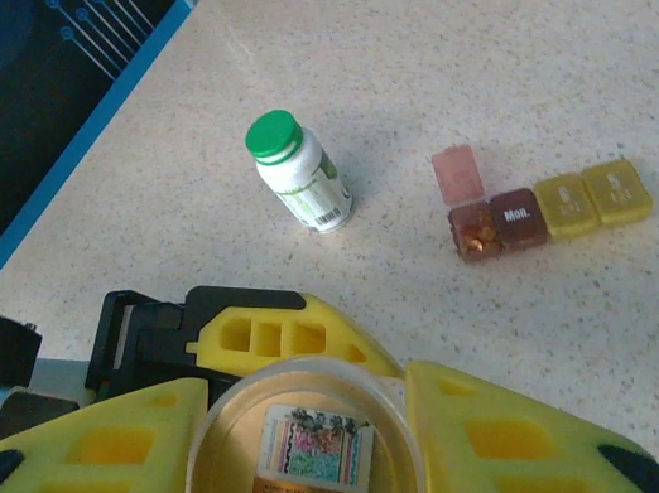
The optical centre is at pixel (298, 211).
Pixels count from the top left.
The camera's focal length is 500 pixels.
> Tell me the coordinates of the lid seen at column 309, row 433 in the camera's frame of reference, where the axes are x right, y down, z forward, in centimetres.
[0.2, 3.7, 8.2]
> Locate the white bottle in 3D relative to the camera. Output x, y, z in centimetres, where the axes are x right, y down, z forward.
[-0.3, -3.2, 34.9]
